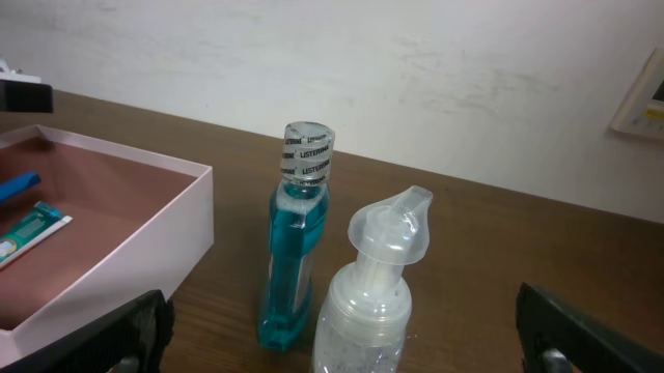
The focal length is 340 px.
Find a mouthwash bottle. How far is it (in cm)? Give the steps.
Position in the image: (301, 196)
Opposite edges: (269, 231), (318, 240)
Apparent size = sqrt((318 - 269)**2 + (240 - 231)**2) = 50 px
Physical size ~ 3.2 cm
Distance from the camera = focal length * physical size / apparent size = 340 * 3.2 / 50 = 21.8 cm
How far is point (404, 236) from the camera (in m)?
0.151
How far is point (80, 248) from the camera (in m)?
0.323
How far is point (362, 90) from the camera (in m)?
0.567
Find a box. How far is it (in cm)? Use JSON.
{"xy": [132, 193], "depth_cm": 34.9}
